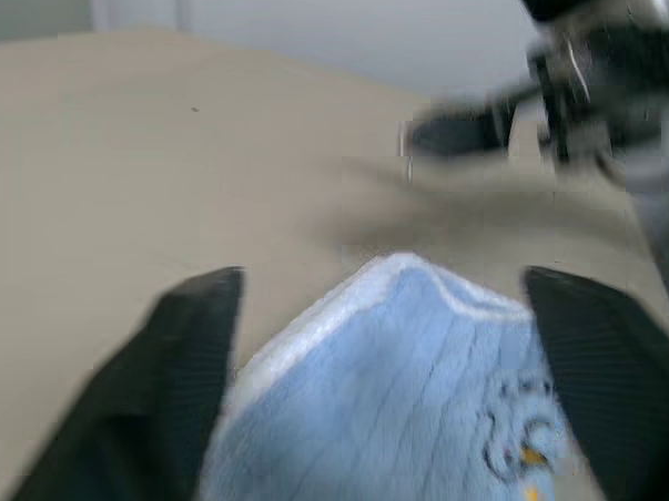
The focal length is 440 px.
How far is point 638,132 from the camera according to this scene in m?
0.183

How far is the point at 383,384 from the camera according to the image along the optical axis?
7.15 inches

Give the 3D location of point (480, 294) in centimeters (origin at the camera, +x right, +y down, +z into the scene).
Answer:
(8.0, 2.4, 23.7)

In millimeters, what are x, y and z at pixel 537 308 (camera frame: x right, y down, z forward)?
(47, 13, 99)

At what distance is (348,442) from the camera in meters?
0.158

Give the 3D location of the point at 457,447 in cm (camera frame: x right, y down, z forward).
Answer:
(4.6, 7.3, 16.1)

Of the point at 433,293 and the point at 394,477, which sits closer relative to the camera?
the point at 394,477

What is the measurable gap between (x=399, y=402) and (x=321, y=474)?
0.044 m

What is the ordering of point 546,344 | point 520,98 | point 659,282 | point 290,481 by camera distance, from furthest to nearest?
1. point 659,282
2. point 520,98
3. point 290,481
4. point 546,344

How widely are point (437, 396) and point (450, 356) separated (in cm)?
2.5

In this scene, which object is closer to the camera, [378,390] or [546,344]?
[546,344]

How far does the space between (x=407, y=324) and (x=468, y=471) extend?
0.073 meters

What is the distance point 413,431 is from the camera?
165mm

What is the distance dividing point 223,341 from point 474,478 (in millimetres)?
112

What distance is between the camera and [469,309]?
0.227 m

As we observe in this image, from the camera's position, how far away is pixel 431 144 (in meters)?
0.193

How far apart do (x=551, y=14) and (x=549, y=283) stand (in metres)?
0.163

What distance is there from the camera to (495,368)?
196mm

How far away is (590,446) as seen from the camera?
0.250 feet

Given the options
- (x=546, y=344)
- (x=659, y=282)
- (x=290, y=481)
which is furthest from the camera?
(x=659, y=282)

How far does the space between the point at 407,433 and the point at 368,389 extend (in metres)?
0.023

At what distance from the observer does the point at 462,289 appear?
9.39 inches

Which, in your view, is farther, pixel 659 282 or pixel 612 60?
pixel 659 282
